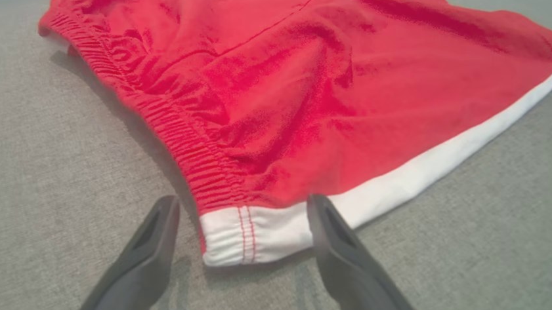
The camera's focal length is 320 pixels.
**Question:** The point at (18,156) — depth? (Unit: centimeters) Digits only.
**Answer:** 13.8

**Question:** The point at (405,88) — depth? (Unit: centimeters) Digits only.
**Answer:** 20.3

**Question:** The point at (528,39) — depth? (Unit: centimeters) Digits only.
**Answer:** 24.8

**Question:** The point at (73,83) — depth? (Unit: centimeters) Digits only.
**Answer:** 18.0

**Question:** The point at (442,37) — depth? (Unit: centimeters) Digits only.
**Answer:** 25.6

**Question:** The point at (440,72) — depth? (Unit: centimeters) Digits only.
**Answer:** 22.0

